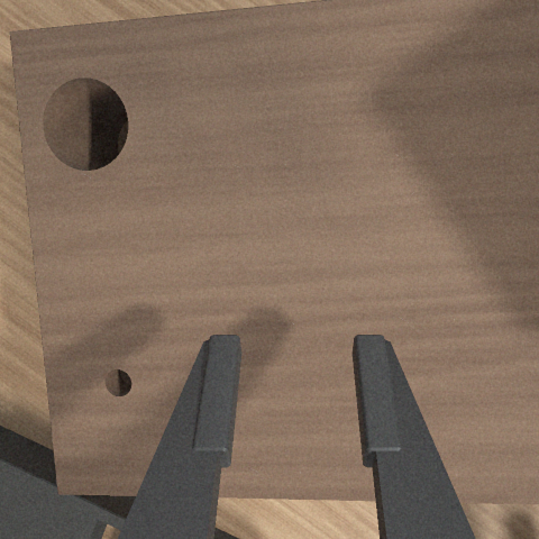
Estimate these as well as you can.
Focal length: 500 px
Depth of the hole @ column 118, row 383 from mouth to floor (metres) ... 0.011
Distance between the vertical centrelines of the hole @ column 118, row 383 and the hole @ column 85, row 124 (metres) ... 0.086
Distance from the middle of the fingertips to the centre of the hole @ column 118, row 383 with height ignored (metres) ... 0.069
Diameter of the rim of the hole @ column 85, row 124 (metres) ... 0.029
